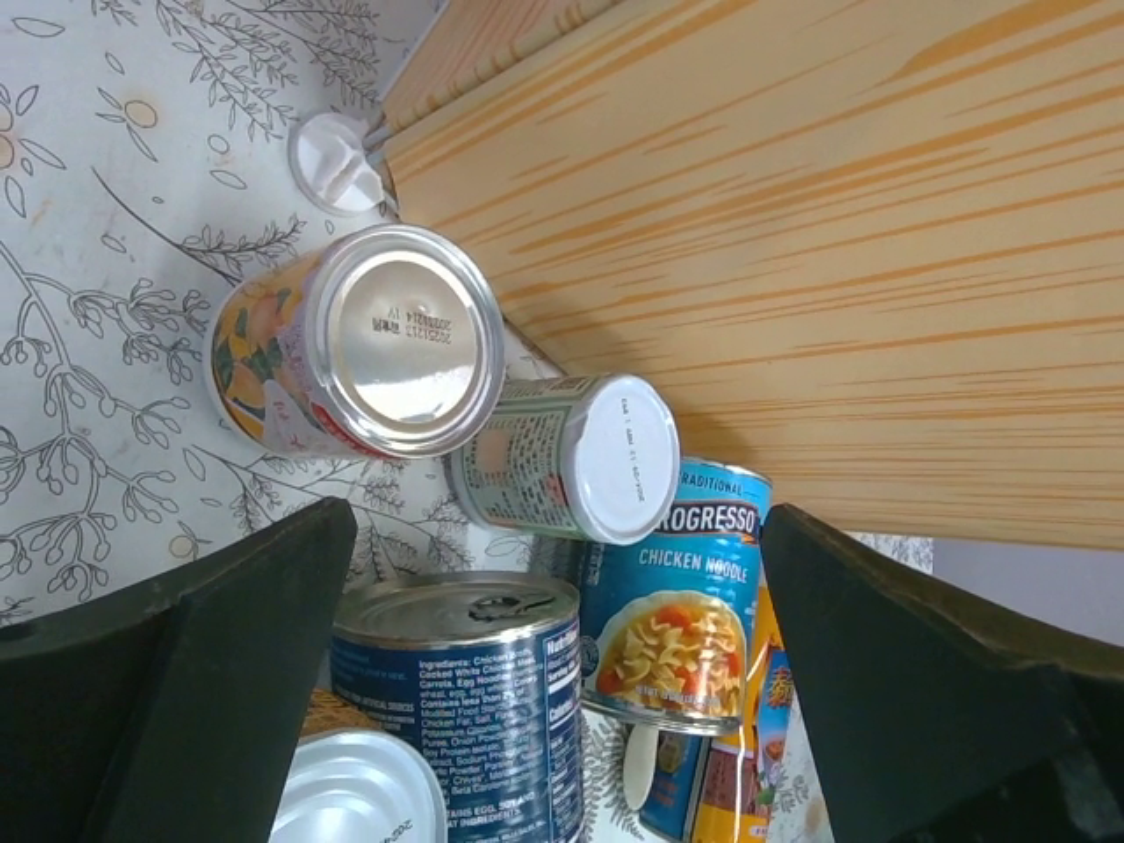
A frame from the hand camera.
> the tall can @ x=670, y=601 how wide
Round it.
About 8 cm.
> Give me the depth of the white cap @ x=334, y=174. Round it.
About 24 cm.
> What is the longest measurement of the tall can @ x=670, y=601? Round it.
About 11 cm.
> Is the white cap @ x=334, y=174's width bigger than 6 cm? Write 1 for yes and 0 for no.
0
